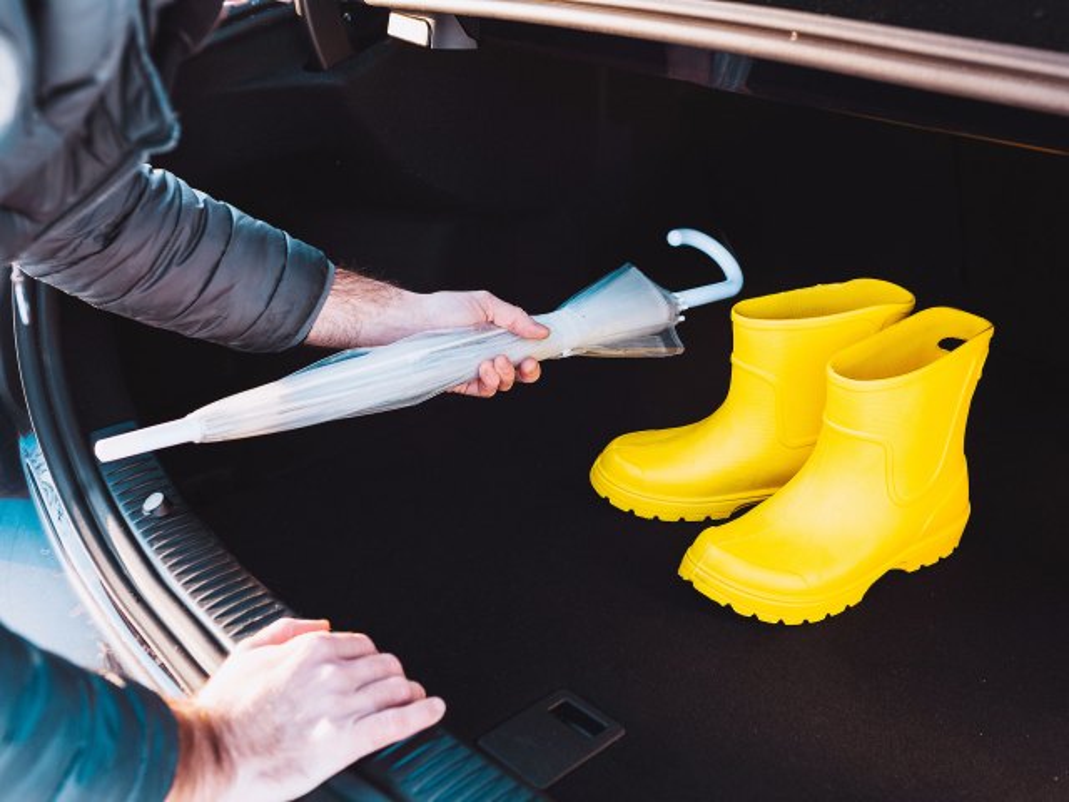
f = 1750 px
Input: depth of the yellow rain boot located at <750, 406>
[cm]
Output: 179.3 cm
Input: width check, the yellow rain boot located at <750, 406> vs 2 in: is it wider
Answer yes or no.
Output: yes
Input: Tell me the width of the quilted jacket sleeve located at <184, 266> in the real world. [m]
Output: 0.132 m
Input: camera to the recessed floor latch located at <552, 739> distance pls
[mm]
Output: 1534 mm
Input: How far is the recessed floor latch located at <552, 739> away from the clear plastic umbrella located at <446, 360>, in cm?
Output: 37.8 cm
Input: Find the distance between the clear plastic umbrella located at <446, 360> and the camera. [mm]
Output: 1678 mm
